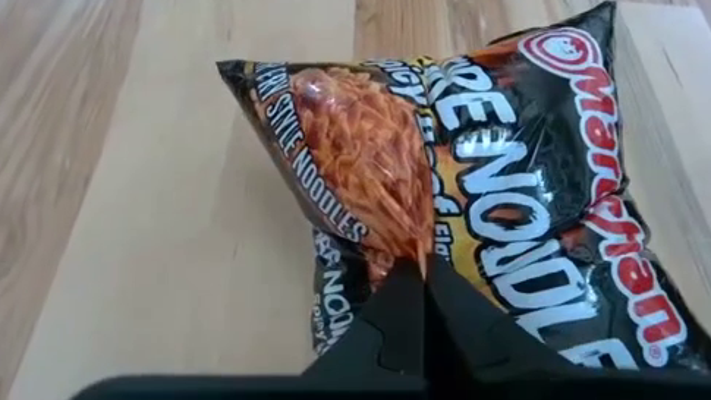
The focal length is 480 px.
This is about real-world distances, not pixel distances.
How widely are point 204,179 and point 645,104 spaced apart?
0.147 metres

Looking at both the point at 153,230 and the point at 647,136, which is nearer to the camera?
the point at 153,230

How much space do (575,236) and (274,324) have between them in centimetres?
7.4

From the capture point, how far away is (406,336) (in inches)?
2.69

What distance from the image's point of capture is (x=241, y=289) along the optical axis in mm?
123

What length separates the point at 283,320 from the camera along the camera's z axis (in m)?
0.121

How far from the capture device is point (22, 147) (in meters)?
0.140

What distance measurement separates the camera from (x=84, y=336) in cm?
11.6

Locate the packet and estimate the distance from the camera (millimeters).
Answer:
(481, 183), 107 millimeters

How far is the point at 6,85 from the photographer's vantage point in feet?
0.493

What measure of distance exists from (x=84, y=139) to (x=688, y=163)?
187 millimetres

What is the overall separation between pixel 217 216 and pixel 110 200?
0.030m

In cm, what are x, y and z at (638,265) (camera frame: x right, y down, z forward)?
(6.2, 1.4, 10.1)

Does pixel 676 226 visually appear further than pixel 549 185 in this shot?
Yes

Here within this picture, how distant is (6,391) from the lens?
0.108 meters

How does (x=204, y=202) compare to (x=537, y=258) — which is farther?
(x=204, y=202)

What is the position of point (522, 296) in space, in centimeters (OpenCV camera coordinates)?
(3.6, 2.1, 10.0)

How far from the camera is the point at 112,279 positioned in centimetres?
12.3
